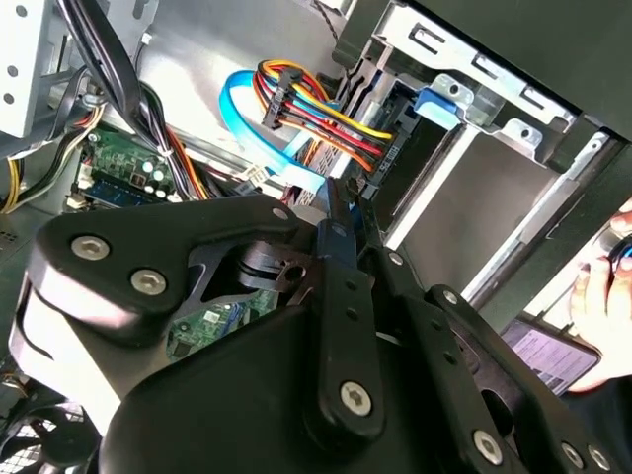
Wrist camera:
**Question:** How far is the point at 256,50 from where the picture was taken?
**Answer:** Approximately 11.0 inches.

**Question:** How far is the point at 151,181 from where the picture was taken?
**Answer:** Approximately 11.9 inches.

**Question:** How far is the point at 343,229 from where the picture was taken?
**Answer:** Approximately 4.8 inches.

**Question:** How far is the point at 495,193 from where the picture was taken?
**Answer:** Approximately 8.6 inches.

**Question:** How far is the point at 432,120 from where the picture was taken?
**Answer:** Approximately 6.2 inches.

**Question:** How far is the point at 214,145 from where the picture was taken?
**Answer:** Approximately 12.2 inches.

